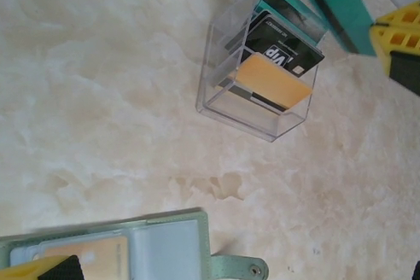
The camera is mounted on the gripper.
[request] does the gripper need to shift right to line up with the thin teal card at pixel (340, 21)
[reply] Yes
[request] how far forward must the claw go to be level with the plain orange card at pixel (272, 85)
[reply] Approximately 25.1 cm.
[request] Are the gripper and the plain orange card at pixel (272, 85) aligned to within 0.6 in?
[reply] No
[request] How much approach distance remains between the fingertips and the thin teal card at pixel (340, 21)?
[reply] 23.2 cm in the pointing direction.
